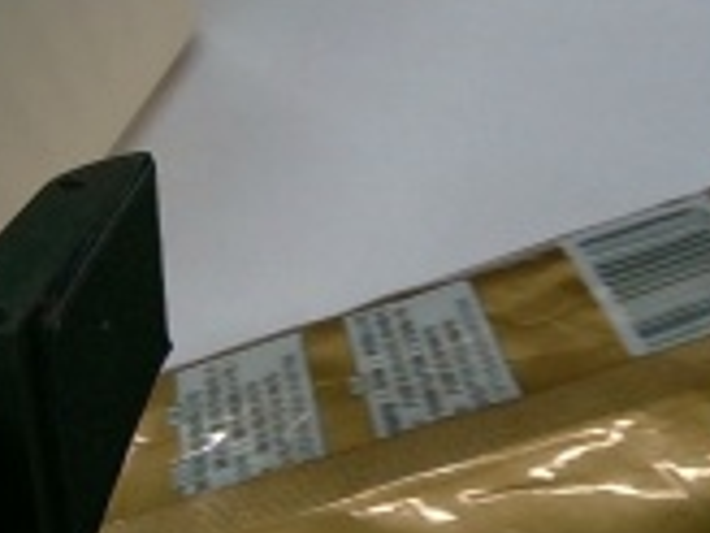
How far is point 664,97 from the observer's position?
0.723 feet

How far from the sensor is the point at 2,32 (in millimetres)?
195

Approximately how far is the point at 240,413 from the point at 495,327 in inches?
1.78

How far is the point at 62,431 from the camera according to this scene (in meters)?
0.07

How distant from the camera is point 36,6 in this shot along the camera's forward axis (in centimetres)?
20.2

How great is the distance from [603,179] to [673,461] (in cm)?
8.9

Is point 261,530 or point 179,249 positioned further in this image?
point 179,249

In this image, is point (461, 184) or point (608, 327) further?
point (461, 184)

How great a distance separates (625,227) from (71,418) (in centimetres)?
11.6

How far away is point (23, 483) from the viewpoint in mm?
72

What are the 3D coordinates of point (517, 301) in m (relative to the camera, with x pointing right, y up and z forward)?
(0.028, -0.006, 0.162)

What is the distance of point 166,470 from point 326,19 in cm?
15.5

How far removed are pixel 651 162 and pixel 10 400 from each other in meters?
0.17

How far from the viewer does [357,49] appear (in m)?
0.26

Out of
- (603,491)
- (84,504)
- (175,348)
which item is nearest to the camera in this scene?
(84,504)

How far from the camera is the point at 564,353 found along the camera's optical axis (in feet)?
0.50

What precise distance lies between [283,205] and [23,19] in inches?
2.80

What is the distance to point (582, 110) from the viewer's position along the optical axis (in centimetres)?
22.3

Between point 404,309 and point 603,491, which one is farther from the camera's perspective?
point 404,309

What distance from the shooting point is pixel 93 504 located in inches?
3.14

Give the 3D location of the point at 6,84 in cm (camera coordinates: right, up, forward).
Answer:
(-7.5, 3.9, 19.9)

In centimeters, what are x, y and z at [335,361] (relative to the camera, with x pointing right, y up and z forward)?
(-0.3, -1.6, 16.4)

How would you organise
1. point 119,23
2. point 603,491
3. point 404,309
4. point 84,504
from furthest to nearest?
point 119,23 > point 404,309 > point 603,491 > point 84,504
